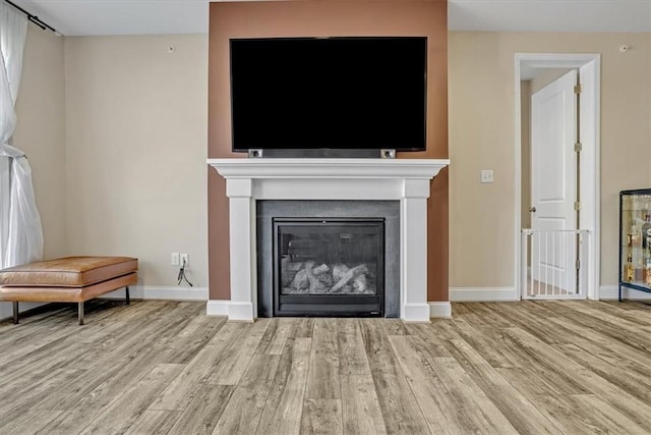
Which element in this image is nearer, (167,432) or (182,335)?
(167,432)

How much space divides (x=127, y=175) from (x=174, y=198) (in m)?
0.49

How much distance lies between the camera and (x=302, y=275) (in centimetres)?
323

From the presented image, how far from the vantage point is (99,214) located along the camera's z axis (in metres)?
3.81

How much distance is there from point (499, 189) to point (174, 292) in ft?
10.2

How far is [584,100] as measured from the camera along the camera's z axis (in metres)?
3.88

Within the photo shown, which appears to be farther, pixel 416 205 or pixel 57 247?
pixel 57 247

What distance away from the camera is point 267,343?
8.34 ft

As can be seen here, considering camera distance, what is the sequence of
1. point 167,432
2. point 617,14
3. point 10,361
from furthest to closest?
point 617,14
point 10,361
point 167,432

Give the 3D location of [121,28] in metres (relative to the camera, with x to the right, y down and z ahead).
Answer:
(-1.80, -1.67, 3.59)

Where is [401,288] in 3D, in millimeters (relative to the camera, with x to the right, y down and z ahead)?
(580, 545, 3117)

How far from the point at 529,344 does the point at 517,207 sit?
156 centimetres

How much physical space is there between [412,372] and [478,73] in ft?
9.17

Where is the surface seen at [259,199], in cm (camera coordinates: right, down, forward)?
(-51, -14, 315)

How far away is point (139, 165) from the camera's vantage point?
3775 mm

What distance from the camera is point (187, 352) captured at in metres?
2.38

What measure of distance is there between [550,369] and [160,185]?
3344 millimetres

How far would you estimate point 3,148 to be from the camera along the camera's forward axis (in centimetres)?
309

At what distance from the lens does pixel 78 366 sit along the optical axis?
2186 millimetres

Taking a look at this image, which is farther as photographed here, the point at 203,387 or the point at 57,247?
the point at 57,247

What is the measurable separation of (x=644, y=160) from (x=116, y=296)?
504 centimetres

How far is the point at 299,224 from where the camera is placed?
3188 mm

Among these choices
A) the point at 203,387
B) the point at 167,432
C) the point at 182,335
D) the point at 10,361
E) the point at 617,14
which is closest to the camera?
the point at 167,432
